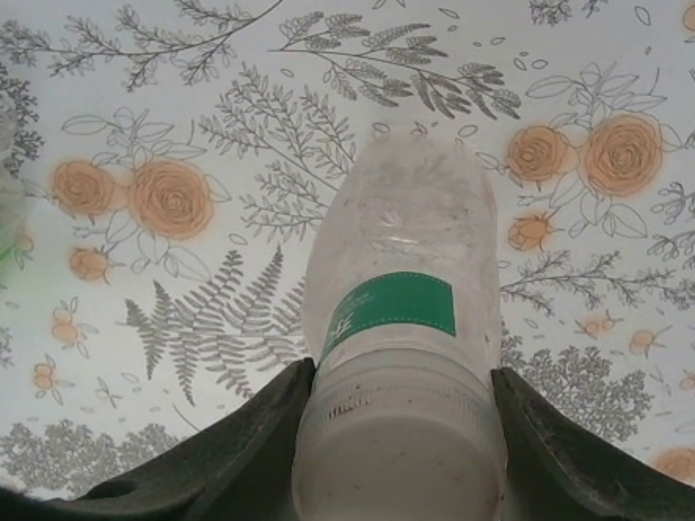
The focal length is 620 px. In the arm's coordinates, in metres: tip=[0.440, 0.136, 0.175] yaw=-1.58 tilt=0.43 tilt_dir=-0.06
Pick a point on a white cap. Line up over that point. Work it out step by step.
White cap: pixel (399, 485)
Going straight down, the gripper lands at: (402, 373)
Error right in the image ≈ -0.001 m
Error up in the image ≈ 0.003 m
Image right, in the arm's axes = (cos(yaw), sin(yaw)) = (cos(-1.58), sin(-1.58)) = (-0.009, -1.000)
Image up, in the arm's axes = (-sin(yaw), cos(yaw)) = (1.000, -0.009)
Move = error right × image right + error up × image up = -0.001 × (-0.009, -1.000) + 0.003 × (1.000, -0.009) = (0.003, 0.001) m
Target = tip + move = (0.440, 0.136) + (0.003, 0.001) = (0.443, 0.137) m
Distance to move = √(0.003² + 0.001²) = 0.003 m
Lined up to begin with (within 0.02 m)? 0.003 < 0.02, so yes
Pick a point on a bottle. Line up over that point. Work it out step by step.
Bottle: pixel (407, 273)
Going straight down, the gripper lands at: (402, 373)
Error right in the image ≈ 0.001 m
Error up in the image ≈ 0.020 m
Image right, in the arm's axes = (cos(yaw), sin(yaw)) = (cos(-1.58), sin(-1.58)) = (-0.009, -1.000)
Image up, in the arm's axes = (-sin(yaw), cos(yaw)) = (1.000, -0.009)
Move = error right × image right + error up × image up = 0.001 × (-0.009, -1.000) + 0.020 × (1.000, -0.009) = (0.020, -0.001) m
Target = tip + move = (0.440, 0.136) + (0.020, -0.001) = (0.460, 0.135) m
Distance to move = √(0.020² + (-0.001)²) = 0.02002 m
Lined up to begin with (within 0.02 m)? 0.02002 ≥ 0.02, so no
